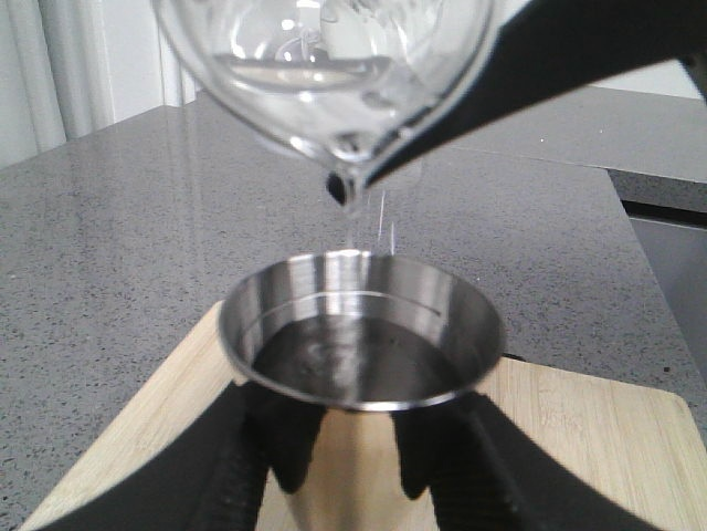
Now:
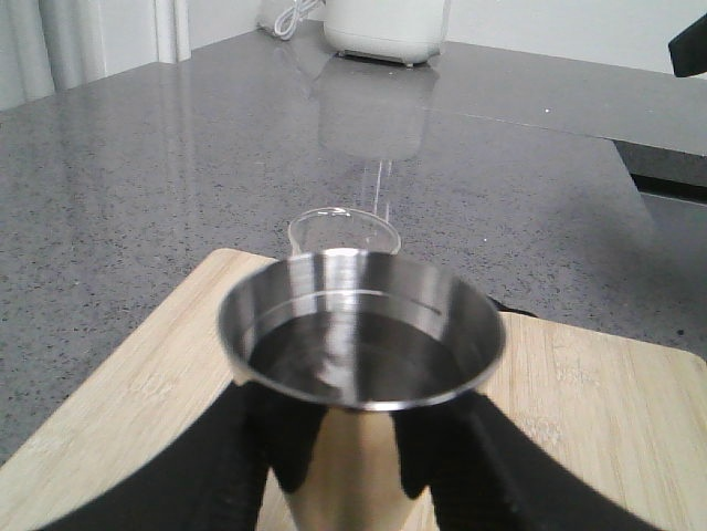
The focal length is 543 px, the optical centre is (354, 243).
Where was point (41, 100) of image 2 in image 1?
[53, 150]
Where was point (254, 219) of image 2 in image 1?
[256, 266]
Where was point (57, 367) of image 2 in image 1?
[71, 424]
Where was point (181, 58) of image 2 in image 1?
[187, 100]
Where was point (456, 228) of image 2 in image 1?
[450, 268]
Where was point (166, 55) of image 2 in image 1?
[172, 98]
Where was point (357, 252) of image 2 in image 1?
moved
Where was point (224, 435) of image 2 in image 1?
on the gripper
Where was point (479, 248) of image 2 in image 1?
hidden
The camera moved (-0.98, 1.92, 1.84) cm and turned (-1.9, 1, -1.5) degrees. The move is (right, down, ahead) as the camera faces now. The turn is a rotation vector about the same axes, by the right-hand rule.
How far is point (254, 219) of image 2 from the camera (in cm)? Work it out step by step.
In image 1: (256, 266)
Lens distortion: small
Corrected for the turn = (256, 266) rotated by (1.9, -1, 1.5) degrees = (246, 245)
Parallax in y = 245 - 219 = 26 px
Pixels from centre = 245 - 243 = 2 px
Depth = (focal length * move down - pixels from centre * move ahead) / parallax = (543 * 1.92 - 2 * 1.84) / 26 = (1042.56 - 3.68) / 26 = 1038.88 / 26 = 40.0 cm
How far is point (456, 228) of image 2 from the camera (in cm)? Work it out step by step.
In image 1: (450, 268)
Lens distortion: small
Corrected for the turn = (450, 268) rotated by (1.9, -1, 1.5) degrees = (440, 252)
Parallax in y = 252 - 228 = 24 px
Pixels from centre = 252 - 243 = 9 px
Depth = (focal length * move down - pixels from centre * move ahead) / parallax = (543 * 1.92 - 9 * 1.84) / 24 = (1042.56 - 16.56) / 24 = 1026 / 24 = 42.8 cm
